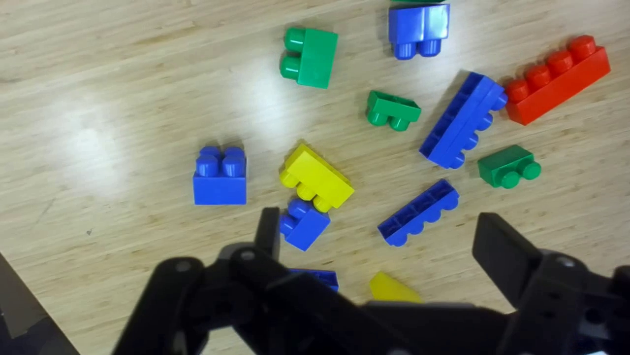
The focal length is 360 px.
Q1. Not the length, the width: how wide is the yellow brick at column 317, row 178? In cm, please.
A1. 6.3 cm

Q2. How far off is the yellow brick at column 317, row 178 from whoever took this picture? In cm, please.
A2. 48.9 cm

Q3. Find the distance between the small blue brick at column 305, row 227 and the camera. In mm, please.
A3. 521 mm

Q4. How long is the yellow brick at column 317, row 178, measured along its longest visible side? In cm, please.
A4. 10.3 cm

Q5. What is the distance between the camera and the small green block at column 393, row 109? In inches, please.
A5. 18.1 in

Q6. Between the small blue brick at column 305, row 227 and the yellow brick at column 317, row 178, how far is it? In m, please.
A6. 0.080 m

